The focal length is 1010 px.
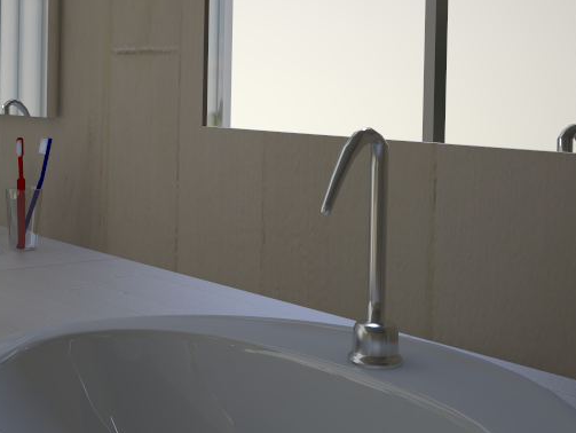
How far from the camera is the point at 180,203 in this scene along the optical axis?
4.64 feet

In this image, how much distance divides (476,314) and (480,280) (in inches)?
1.4

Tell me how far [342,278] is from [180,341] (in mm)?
233

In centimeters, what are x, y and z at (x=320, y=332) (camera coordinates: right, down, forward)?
(3, 12, 107)

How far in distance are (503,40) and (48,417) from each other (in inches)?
22.5

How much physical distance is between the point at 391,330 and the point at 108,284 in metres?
0.50

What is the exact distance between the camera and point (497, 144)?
1033mm

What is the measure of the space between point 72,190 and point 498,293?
0.81m

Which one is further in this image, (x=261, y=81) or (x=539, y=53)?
(x=261, y=81)

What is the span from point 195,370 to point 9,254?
583 mm

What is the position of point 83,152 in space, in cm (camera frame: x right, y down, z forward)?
(-33, -10, 159)

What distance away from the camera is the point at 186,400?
1041mm

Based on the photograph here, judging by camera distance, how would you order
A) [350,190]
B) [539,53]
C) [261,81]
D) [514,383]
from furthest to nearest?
[261,81] → [350,190] → [539,53] → [514,383]

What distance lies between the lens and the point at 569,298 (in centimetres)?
99

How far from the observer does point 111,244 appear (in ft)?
5.07

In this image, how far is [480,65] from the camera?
1038 millimetres

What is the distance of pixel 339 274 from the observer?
3.93 ft

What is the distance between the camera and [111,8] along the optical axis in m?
1.51

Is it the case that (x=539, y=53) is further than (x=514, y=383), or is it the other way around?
(x=539, y=53)

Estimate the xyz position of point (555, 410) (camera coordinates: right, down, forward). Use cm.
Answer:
(21, 15, 85)

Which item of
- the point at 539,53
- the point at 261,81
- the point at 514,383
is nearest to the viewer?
the point at 514,383

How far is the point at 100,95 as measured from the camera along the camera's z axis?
155 cm

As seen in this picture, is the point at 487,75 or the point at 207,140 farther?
the point at 207,140
